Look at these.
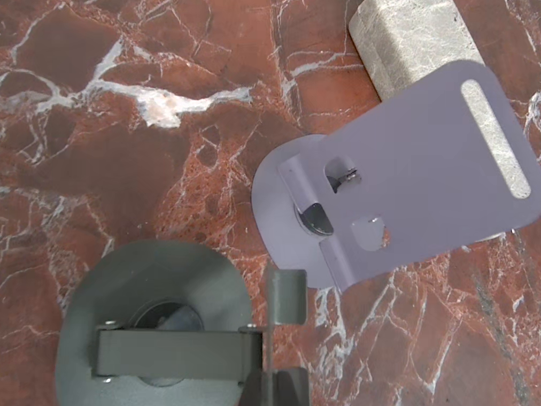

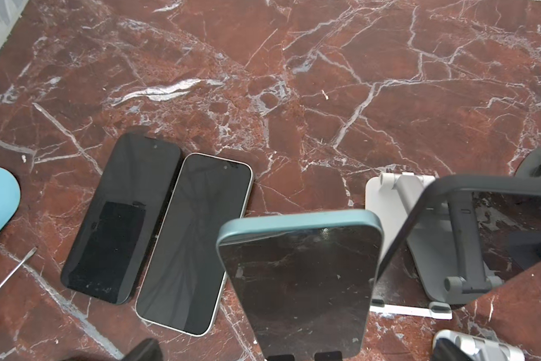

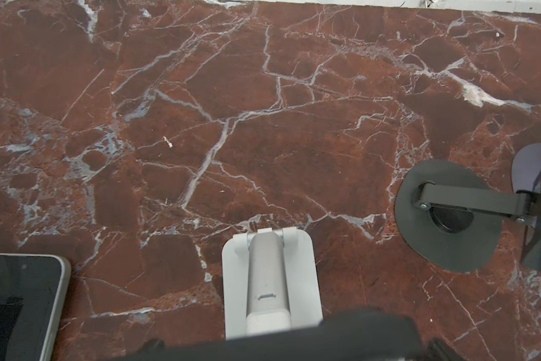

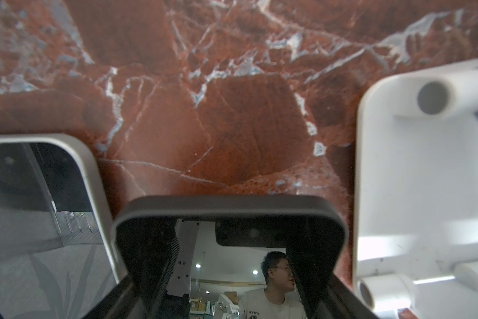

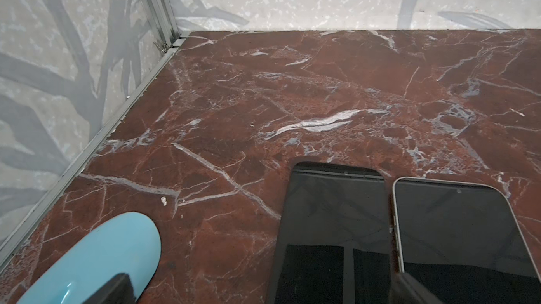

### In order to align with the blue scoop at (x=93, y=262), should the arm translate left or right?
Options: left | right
left

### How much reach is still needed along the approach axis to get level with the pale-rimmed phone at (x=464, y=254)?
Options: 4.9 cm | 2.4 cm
4.9 cm

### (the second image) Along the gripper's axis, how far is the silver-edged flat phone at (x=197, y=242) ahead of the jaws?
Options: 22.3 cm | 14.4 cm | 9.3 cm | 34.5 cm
14.4 cm

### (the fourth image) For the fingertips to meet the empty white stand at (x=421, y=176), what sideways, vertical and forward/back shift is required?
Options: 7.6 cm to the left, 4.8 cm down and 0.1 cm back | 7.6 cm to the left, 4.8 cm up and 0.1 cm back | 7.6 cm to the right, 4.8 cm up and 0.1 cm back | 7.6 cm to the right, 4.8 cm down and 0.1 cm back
7.6 cm to the right, 4.8 cm up and 0.1 cm back

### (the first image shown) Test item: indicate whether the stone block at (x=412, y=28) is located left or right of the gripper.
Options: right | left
right

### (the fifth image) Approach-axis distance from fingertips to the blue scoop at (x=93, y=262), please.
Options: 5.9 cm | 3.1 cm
5.9 cm

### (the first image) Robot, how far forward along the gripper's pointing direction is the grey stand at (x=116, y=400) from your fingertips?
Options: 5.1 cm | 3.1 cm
3.1 cm

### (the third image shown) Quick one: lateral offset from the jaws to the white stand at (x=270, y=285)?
1.3 cm to the left

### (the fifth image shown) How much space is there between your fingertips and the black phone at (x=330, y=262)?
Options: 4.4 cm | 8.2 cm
8.2 cm

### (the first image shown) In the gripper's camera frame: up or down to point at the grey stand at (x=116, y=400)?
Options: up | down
down

